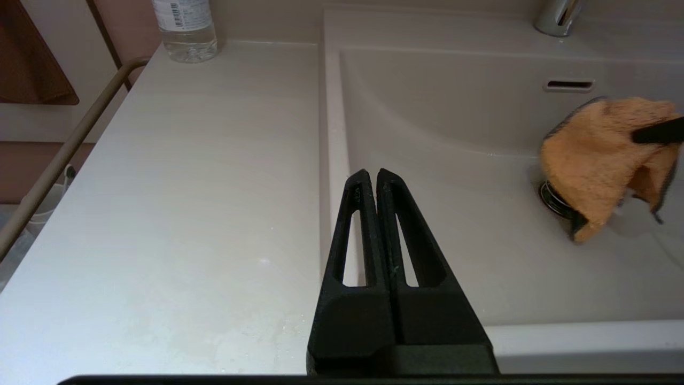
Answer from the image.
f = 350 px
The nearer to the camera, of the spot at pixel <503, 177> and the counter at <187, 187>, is the counter at <187, 187>.
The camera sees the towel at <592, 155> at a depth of 34.3 centimetres.
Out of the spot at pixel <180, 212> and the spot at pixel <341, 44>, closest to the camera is the spot at pixel <180, 212>.
